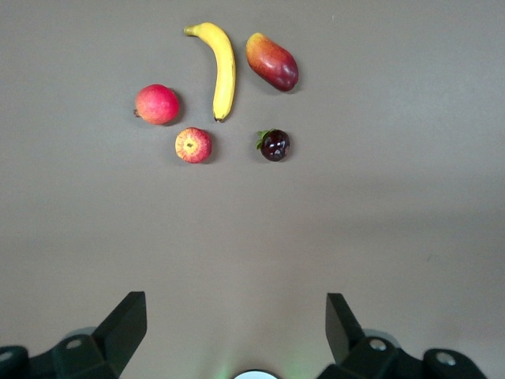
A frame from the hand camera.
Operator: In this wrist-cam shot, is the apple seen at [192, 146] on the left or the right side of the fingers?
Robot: That's left.
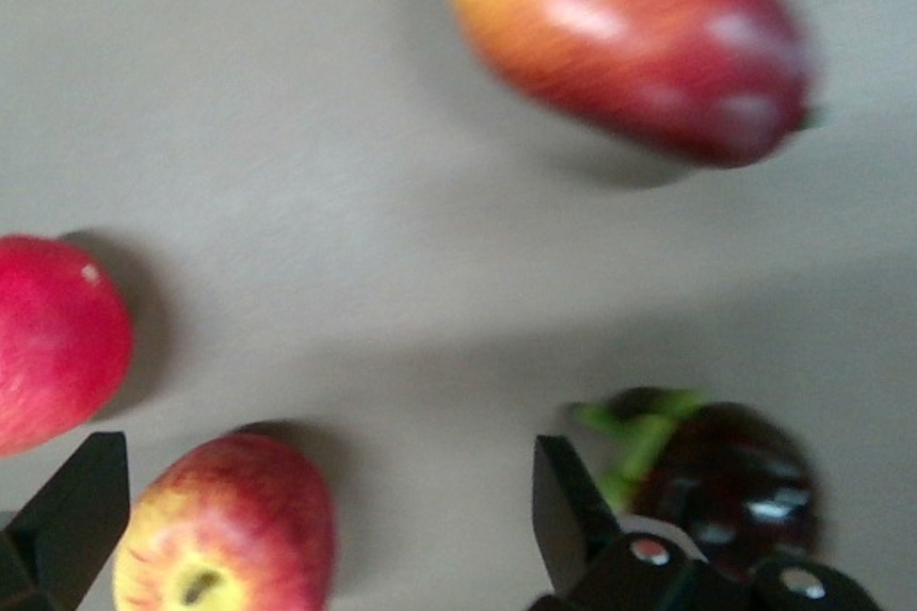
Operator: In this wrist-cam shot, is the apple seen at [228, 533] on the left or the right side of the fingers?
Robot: That's left.
